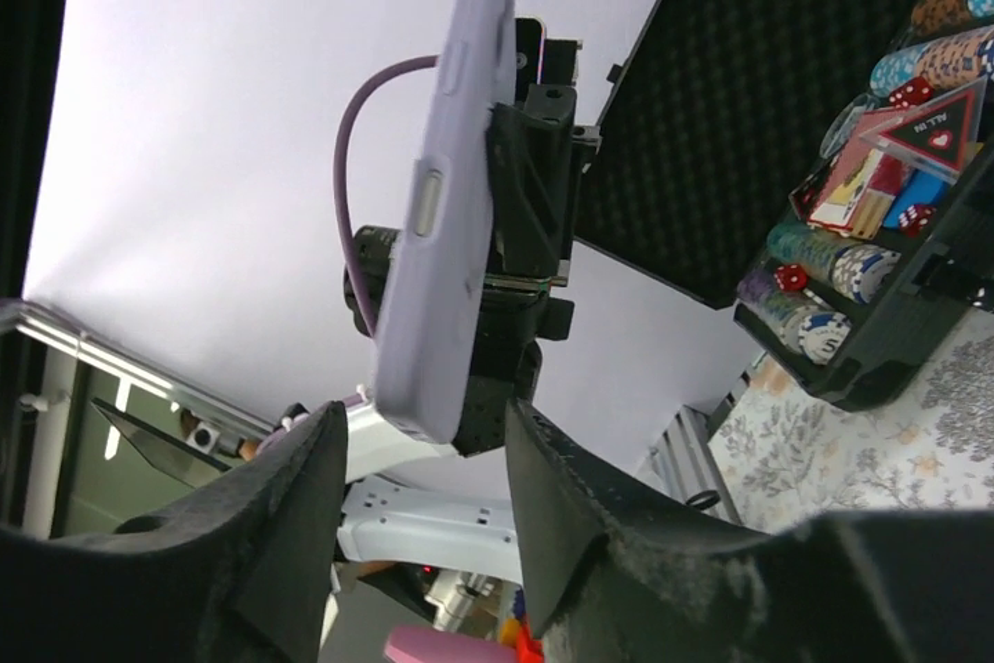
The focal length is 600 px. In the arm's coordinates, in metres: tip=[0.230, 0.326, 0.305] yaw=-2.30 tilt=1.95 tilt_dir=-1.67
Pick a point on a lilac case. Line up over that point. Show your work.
Lilac case: pixel (428, 316)
Spot straight below the gripper: (424, 411)
Error right in the picture ≈ 0.022 m
Error up in the picture ≈ -0.006 m, after correcting for the viewing angle (in raw pixels, the point is above the landing spot)
Picture right, in the arm's axes = (cos(yaw), sin(yaw)) = (cos(-2.30), sin(-2.30)) = (-0.666, -0.746)
Picture up, in the arm's axes = (-sin(yaw), cos(yaw)) = (0.746, -0.666)
Move = error right × picture right + error up × picture up = 0.022 × (-0.666, -0.746) + (-0.006) × (0.746, -0.666) = (-0.019, -0.012) m
Goal = tip + move = (0.230, 0.326) + (-0.019, -0.012) = (0.211, 0.314) m
Distance to move = √((-0.019)² + (-0.012)²) = 0.022 m
Already lined up (within 0.02 m)? 0.022 ≥ 0.02, so no
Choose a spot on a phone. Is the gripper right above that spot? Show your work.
Phone: pixel (530, 26)
Spot straight below the gripper: (424, 411)
Error right in the picture ≈ 0.196 m
Error up in the picture ≈ 0.129 m
Picture right, in the arm's axes = (cos(yaw), sin(yaw)) = (cos(-2.30), sin(-2.30)) = (-0.666, -0.746)
Picture up, in the arm's axes = (-sin(yaw), cos(yaw)) = (0.746, -0.666)
Move = error right × picture right + error up × picture up = 0.196 × (-0.666, -0.746) + 0.129 × (0.746, -0.666) = (-0.034, -0.232) m
Goal = tip + move = (0.230, 0.326) + (-0.034, -0.232) = (0.196, 0.094) m
Distance to move = √((-0.034)² + (-0.232)²) = 0.234 m
Lined up (within 0.02 m)? 0.234 ≥ 0.02, so no
